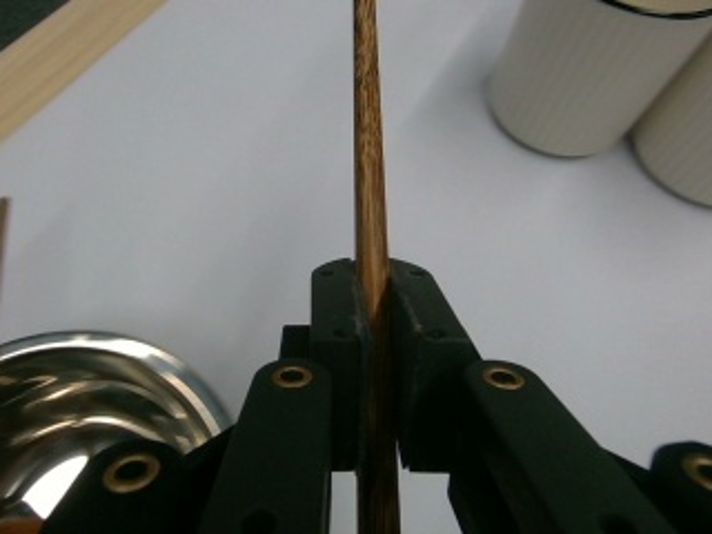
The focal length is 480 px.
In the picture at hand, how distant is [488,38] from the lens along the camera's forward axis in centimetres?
34.6

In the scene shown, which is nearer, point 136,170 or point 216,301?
point 216,301

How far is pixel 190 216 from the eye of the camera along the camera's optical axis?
0.844ft

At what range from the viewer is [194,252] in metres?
0.247

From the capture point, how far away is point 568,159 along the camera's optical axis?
0.299 metres

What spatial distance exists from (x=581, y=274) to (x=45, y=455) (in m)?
0.266

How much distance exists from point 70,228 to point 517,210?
24.5 centimetres

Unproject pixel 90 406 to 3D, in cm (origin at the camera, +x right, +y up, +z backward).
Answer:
(-10.7, -5.6, -18.7)

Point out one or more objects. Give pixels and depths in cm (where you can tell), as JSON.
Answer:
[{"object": "shiny metal bowl", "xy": [63, 410], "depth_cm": 18.5}, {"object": "thin brown wooden stick", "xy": [366, 134]}]

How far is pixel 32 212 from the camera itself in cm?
25.0

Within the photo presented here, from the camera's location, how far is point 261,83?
0.308 meters

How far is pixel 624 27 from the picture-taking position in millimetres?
219

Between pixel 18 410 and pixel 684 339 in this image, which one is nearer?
pixel 18 410

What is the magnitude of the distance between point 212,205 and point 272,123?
6.9cm

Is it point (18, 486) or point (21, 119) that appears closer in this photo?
point (18, 486)

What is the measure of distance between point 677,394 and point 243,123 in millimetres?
271

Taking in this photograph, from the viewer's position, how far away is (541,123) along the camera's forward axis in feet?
0.911

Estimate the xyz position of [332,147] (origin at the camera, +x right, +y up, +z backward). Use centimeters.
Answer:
(-1.4, 7.1, -28.8)
